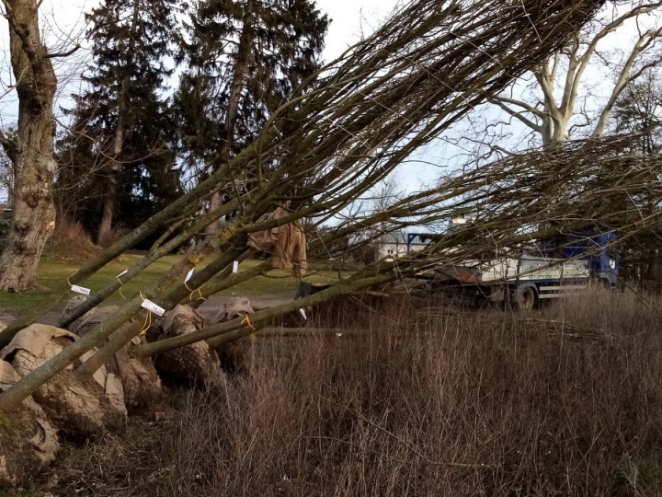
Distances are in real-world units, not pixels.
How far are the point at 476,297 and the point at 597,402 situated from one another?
2487mm

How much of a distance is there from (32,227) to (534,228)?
37.5ft

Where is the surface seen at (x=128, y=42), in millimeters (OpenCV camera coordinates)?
(-9635, -9768, 27460)

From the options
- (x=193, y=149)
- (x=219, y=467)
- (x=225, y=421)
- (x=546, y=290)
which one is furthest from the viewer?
(x=193, y=149)

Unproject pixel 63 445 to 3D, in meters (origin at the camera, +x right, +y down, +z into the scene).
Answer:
(-1.71, 1.26, 3.68)

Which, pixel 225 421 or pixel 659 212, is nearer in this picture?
pixel 225 421

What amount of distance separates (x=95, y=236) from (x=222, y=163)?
92.2ft

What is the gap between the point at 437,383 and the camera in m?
3.53

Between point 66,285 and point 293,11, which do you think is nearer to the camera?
point 66,285

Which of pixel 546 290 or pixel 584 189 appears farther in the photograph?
pixel 546 290

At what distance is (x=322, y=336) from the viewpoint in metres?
4.61

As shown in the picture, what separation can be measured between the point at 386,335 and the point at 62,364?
237 centimetres

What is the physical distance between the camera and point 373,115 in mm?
3844

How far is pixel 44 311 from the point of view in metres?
4.91

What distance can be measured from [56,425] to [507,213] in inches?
132

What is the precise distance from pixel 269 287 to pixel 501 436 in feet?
49.6

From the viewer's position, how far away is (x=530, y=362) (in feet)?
14.7

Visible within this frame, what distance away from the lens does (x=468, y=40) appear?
3.56 meters

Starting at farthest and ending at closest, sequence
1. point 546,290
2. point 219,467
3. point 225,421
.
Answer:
point 546,290
point 225,421
point 219,467

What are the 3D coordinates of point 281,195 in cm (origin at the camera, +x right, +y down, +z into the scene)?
(-32, -34, 378)

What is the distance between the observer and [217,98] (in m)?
26.8

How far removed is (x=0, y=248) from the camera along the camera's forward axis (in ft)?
70.9

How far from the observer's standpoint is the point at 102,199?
96.2 feet
